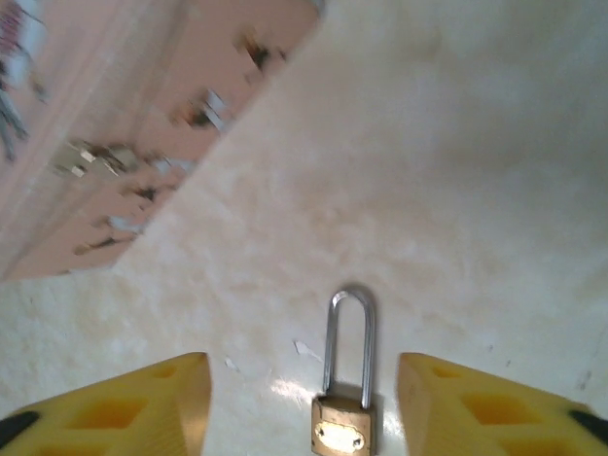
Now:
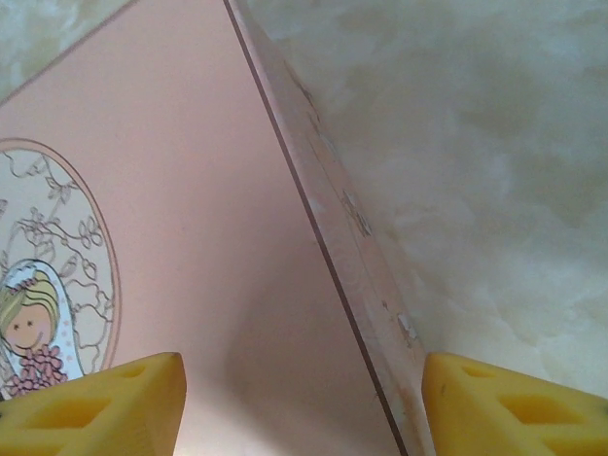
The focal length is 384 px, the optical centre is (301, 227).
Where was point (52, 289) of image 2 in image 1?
out of view
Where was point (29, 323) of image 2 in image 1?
out of view
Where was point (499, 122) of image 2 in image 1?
out of view
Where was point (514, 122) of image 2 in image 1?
out of view
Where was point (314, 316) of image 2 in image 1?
out of view
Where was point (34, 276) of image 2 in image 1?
out of view
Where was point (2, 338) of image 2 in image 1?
out of view
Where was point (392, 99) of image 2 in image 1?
out of view
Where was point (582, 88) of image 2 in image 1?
out of view
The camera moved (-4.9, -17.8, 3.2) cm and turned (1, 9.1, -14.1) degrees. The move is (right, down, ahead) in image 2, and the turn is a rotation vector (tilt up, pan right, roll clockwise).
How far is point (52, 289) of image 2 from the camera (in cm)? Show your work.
In image 1: out of view, so can't triangulate
Depth ≈ 12.7 cm
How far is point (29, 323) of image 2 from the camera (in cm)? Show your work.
In image 1: out of view, so can't triangulate
Depth ≈ 12.9 cm
